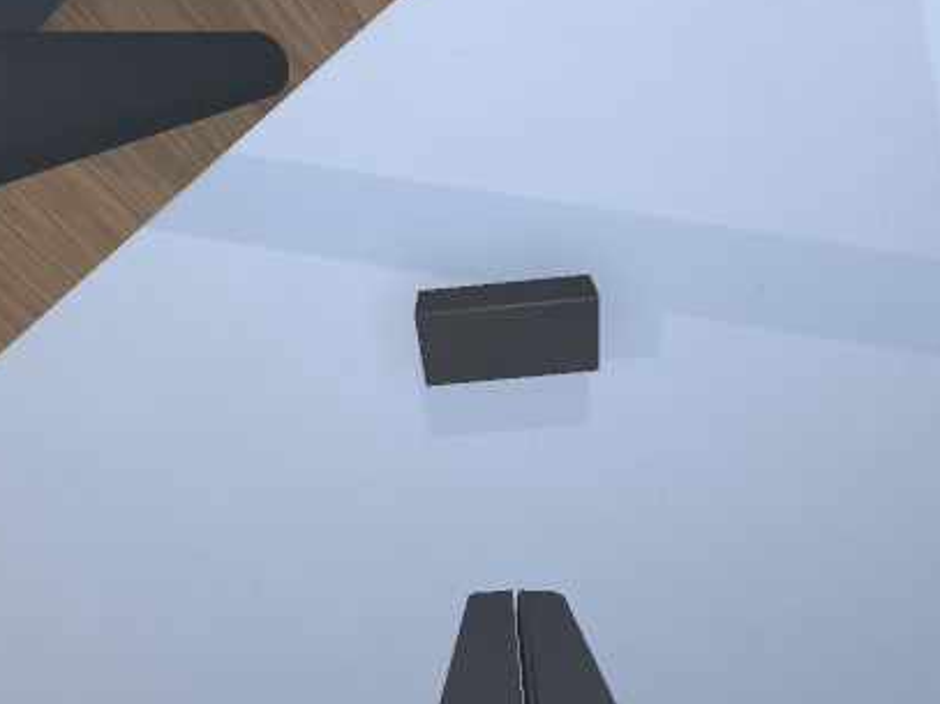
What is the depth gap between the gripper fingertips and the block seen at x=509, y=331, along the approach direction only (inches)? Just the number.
9.3

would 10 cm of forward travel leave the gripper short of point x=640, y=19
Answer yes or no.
Yes.

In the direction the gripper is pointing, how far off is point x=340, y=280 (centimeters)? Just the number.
27.5

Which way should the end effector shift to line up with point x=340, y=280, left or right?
left

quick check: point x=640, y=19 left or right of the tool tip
right

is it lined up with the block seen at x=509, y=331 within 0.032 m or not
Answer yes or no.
No.

